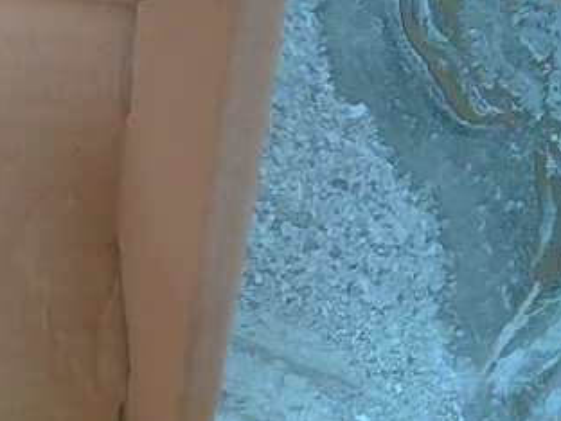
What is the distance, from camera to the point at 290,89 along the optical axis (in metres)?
0.119

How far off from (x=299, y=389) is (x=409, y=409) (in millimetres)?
27

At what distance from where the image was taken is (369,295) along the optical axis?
13.4cm

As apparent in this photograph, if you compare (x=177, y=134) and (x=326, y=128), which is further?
(x=326, y=128)

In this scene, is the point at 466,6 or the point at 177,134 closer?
the point at 177,134

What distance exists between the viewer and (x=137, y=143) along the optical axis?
9.3 centimetres

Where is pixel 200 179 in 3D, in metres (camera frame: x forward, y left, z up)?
(0.067, 0.008, 0.003)

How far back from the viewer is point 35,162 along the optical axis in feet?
0.311

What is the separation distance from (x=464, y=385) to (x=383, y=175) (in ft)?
0.162

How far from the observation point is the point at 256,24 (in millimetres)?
63

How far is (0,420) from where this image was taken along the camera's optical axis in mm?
98

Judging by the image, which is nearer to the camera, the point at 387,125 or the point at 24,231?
the point at 24,231

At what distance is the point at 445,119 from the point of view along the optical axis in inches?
5.38

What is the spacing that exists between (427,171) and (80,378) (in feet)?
0.241

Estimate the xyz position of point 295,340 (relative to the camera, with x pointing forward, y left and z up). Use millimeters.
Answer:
(127, -2, -23)

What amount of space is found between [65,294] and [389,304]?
0.207 ft

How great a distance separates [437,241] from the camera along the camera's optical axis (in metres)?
0.140

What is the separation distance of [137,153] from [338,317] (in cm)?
5.5

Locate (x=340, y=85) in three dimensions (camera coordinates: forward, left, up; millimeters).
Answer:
(124, -10, 21)

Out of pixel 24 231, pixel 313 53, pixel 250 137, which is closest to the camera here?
pixel 250 137

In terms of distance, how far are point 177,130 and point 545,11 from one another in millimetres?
98

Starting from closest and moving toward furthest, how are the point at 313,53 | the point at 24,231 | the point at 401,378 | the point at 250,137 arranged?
1. the point at 250,137
2. the point at 24,231
3. the point at 313,53
4. the point at 401,378

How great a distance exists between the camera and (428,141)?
5.33 inches
